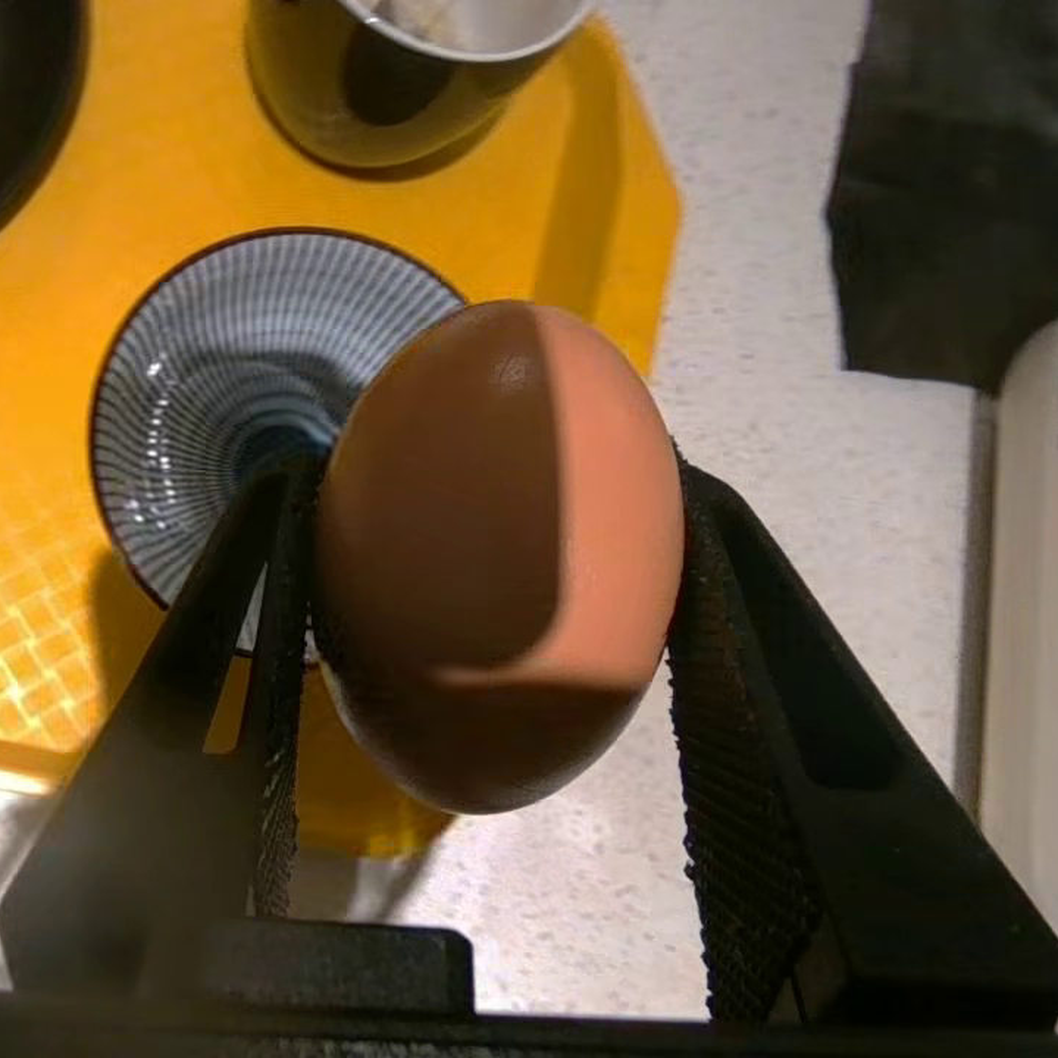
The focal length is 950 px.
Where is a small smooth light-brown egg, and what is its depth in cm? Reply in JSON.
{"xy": [500, 551], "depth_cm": 9.9}
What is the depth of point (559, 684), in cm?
10.0
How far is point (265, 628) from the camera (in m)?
0.099
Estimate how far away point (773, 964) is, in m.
0.077
